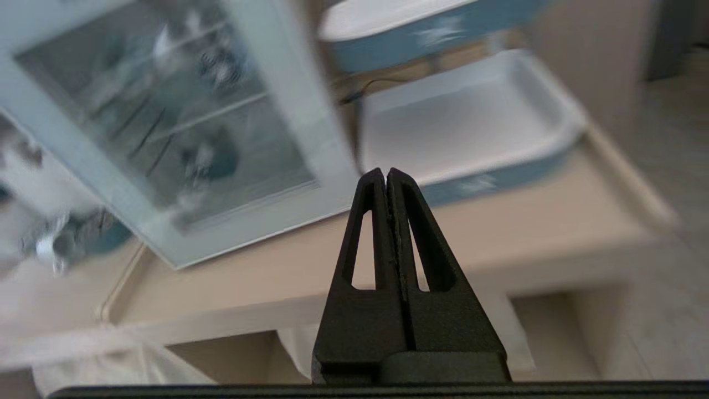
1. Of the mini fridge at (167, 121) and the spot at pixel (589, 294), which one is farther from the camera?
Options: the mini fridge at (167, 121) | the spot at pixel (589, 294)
the spot at pixel (589, 294)
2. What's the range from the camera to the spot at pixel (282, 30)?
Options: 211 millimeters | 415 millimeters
415 millimeters
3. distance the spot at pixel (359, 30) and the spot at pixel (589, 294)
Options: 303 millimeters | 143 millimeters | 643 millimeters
643 millimeters
